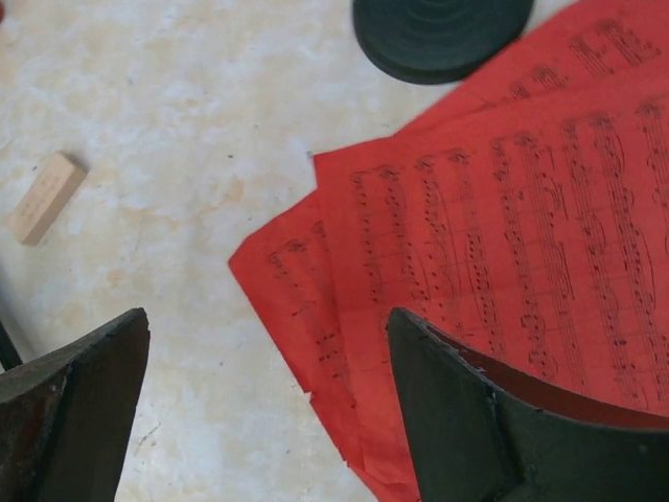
Check this for me: is the wooden block at column 60, row 178 narrower than 15 millimeters? Write 1 for yes and 0 for no. Answer: 0
In which direction, left or right, would the wooden block at column 60, row 178 need to slide to be horizontally centred in this wrist-camera image? Answer: Right
